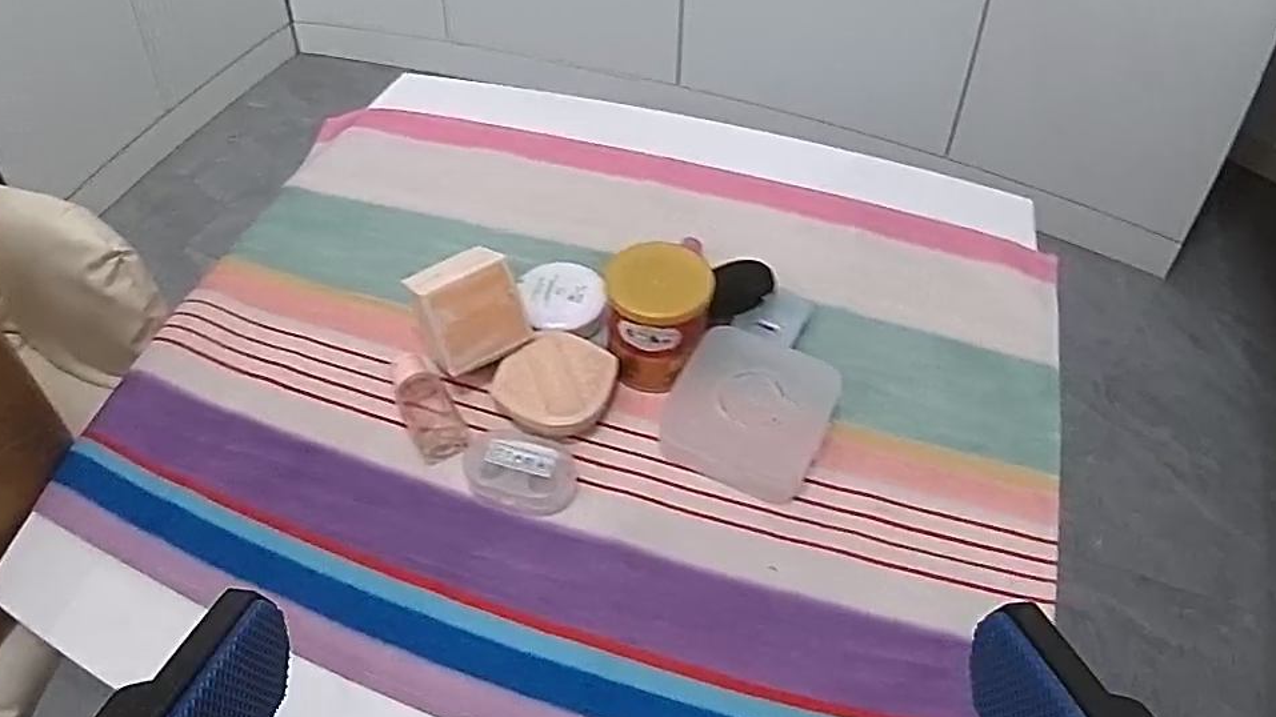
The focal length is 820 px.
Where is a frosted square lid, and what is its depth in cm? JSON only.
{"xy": [750, 408], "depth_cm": 41.7}
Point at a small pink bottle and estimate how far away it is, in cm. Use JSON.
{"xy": [431, 420], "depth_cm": 43.2}
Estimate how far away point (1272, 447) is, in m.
0.970
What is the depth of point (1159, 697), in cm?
75.8
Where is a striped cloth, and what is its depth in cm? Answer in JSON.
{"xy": [698, 643], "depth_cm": 36.2}
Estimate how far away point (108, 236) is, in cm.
47.5
